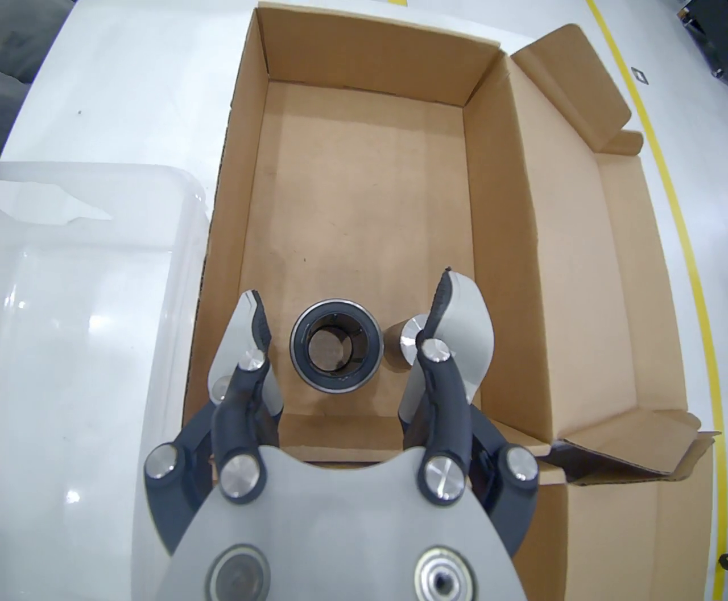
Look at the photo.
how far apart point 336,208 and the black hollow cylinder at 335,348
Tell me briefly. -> approx 122 mm
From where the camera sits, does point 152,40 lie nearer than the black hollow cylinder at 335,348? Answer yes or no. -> No
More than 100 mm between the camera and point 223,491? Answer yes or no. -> No
